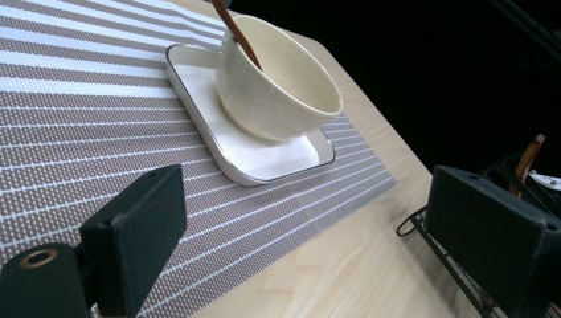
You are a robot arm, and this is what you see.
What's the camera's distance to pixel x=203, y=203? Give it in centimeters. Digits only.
19.3
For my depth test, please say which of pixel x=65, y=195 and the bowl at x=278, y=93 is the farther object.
bowl at x=278, y=93
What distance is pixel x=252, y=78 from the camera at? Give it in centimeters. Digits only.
20.8
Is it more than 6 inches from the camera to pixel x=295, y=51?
yes
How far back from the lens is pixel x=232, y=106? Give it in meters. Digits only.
0.237
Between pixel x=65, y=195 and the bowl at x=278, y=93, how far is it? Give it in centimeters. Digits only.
14.0
